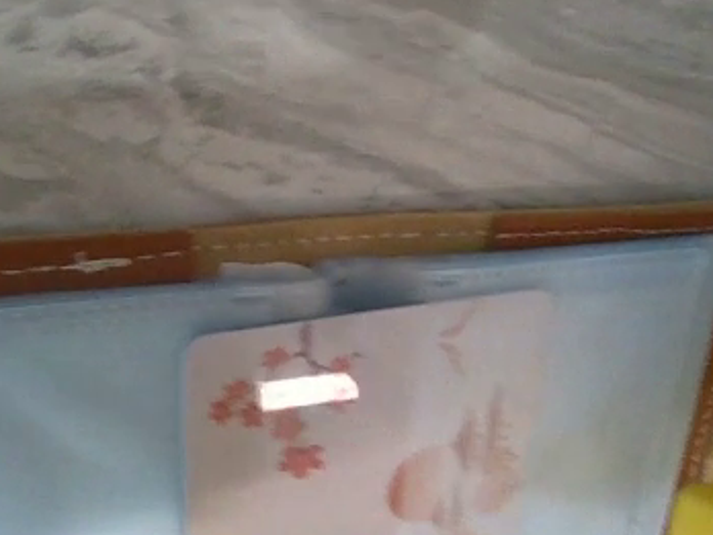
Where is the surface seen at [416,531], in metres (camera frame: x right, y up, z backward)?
(0.009, -0.042, -0.127)

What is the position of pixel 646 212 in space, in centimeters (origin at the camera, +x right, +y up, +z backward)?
(4.6, 0.9, -13.2)

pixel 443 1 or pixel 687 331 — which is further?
pixel 687 331

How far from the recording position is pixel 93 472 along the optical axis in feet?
0.327

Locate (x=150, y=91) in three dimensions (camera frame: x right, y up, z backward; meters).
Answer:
(-0.024, 0.020, -0.092)

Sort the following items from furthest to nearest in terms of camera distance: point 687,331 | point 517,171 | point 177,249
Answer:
point 687,331 > point 517,171 > point 177,249

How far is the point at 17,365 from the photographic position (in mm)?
92

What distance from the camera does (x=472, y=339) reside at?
4.71 inches

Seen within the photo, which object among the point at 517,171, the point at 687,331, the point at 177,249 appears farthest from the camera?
the point at 687,331

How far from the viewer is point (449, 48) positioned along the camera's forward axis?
0.354 ft

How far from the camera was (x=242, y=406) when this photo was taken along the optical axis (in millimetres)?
106

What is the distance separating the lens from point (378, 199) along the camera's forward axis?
111 millimetres

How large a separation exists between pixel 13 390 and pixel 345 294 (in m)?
0.044

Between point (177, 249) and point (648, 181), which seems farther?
point (648, 181)

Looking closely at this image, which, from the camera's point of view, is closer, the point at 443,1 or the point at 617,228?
the point at 443,1

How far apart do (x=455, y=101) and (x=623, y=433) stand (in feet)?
0.225

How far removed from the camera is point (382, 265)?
0.112 metres

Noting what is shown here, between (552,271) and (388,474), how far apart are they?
39 millimetres

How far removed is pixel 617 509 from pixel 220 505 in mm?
78

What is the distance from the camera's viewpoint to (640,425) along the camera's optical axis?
0.144 meters

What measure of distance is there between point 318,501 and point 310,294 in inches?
1.25

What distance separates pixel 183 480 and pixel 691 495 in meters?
0.082

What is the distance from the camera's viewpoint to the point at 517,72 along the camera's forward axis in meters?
0.114
